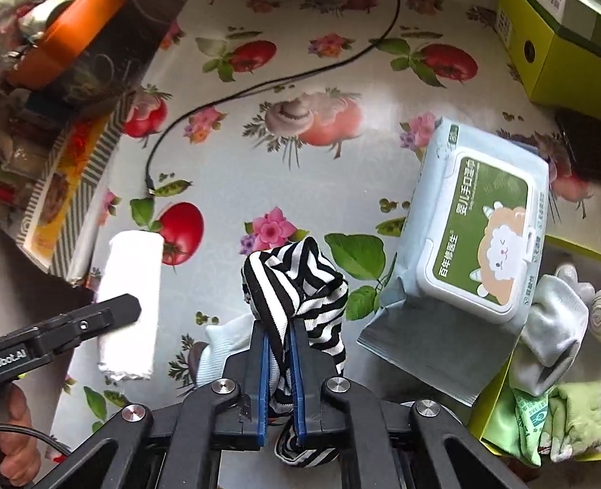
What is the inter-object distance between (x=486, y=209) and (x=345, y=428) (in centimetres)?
13.8

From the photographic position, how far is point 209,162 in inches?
11.37

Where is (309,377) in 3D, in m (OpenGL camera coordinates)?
(0.003, -0.041, -0.083)

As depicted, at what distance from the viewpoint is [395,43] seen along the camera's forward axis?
27.0 cm

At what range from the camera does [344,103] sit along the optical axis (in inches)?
10.34

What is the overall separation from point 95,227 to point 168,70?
0.249 metres

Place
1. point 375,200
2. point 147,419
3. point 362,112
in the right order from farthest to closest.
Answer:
point 362,112 > point 375,200 > point 147,419

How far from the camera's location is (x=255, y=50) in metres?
0.325

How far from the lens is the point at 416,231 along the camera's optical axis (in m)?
0.158

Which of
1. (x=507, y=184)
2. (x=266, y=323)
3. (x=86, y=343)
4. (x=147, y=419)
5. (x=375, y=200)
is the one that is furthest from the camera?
(x=86, y=343)

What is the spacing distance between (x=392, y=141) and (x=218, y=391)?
0.238 metres

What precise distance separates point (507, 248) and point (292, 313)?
121mm

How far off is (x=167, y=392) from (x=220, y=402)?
8.81 inches

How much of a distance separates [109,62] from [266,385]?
1.881 feet

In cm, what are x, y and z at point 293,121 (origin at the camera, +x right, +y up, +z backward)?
(-0.6, 12.3, -27.3)

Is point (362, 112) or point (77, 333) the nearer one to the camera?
point (77, 333)

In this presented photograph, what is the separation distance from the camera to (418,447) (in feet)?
0.187

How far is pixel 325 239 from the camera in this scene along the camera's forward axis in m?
0.232

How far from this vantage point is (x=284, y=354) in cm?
10.5

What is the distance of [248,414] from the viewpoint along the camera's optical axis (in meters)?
0.068

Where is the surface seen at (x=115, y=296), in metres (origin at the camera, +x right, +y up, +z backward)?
(-0.118, -0.033, -0.156)

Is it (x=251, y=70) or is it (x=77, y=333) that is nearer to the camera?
(x=77, y=333)
